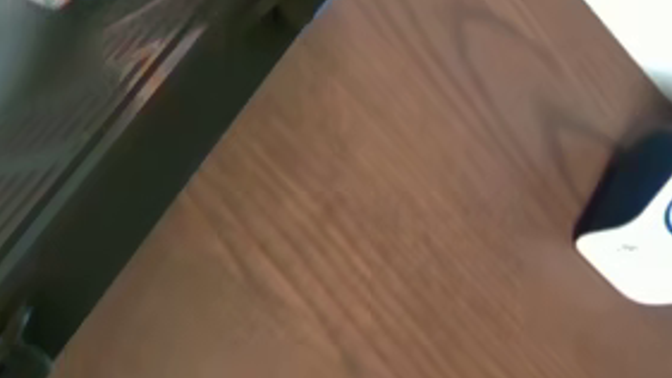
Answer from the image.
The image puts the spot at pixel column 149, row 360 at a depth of 17.1 in.
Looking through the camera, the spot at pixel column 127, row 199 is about 6.0 in away.
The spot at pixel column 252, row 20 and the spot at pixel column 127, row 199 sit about 1.9 in from each other.
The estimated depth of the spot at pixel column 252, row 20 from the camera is 6.6 in.
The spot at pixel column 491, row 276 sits 22.6 in from the camera.
